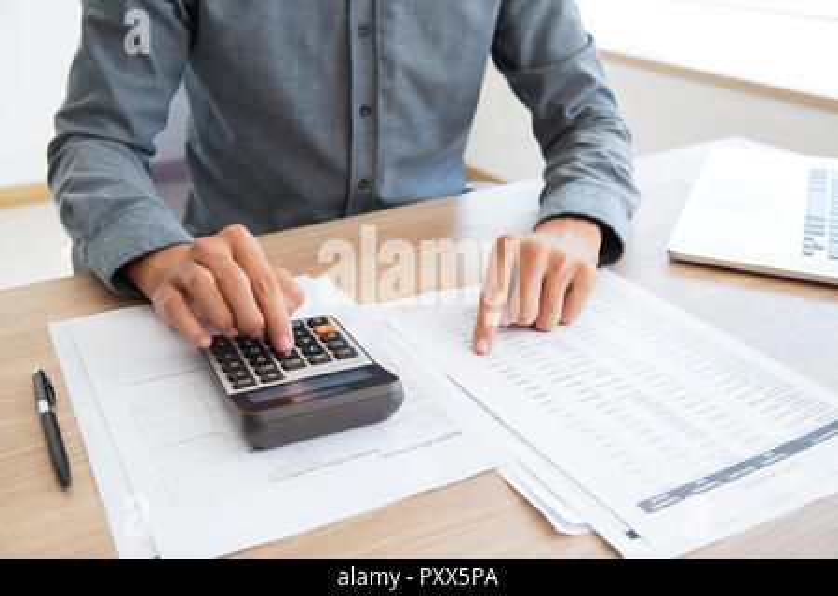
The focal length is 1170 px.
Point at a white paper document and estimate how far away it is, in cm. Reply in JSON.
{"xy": [213, 455], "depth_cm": 69.1}
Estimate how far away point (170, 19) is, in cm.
102.0
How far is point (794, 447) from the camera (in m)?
0.70
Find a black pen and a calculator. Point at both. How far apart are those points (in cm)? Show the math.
Black pen: pixel (51, 425), depth ≈ 71.2 cm
Calculator: pixel (302, 384), depth ≈ 72.2 cm
Gap across the image ≈ 15.4 cm
Depth gap = 72.2 - 71.2 = 1.0 cm
Distance = sqrt(gap across the image^2 + depth gap^2) = sqrt(15.4^2 + 1.0^2) = 15.4 cm
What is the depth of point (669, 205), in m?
1.07
